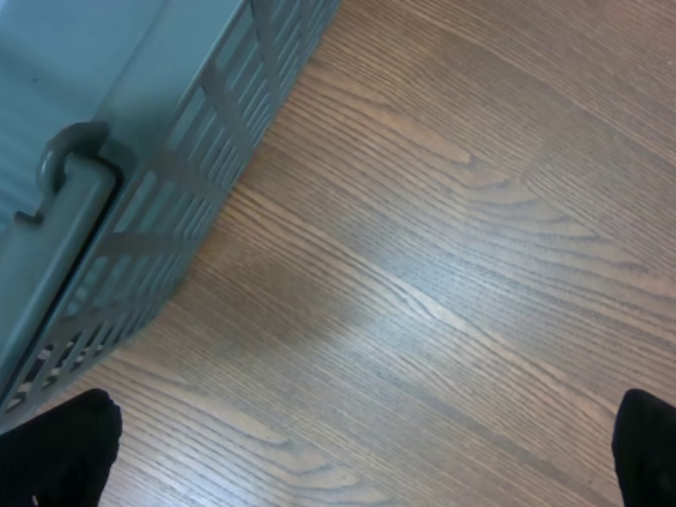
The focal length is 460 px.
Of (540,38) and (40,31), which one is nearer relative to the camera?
(40,31)

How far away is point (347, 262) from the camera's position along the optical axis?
0.38 m

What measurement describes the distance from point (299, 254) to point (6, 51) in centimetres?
26.8

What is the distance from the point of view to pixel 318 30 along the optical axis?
351 mm

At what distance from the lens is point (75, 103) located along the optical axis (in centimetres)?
35.5

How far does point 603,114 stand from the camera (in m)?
0.39

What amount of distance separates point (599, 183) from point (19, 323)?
423 millimetres

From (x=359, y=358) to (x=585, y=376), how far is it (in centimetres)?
19.8

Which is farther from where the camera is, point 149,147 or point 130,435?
point 130,435

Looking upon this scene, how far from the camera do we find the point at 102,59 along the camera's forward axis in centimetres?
35.6

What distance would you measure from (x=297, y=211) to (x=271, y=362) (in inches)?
4.99

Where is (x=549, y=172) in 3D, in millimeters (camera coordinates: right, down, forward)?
(185, -71, 390)

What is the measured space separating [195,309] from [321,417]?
0.14 m

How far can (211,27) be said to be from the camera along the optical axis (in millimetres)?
119

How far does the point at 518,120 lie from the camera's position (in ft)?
1.28

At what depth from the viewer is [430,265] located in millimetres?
386

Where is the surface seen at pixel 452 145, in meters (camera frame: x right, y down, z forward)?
(0.099, -0.092, 0.389)

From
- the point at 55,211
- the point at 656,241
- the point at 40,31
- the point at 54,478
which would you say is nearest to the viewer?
the point at 54,478

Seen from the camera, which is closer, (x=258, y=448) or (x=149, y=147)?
(x=149, y=147)

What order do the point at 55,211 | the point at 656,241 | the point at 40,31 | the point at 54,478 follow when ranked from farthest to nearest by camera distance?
the point at 656,241 → the point at 40,31 → the point at 55,211 → the point at 54,478

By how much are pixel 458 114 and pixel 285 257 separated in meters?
0.19

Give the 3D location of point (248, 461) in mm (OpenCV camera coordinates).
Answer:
(-74, 172, 379)

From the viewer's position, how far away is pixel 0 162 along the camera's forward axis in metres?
0.35
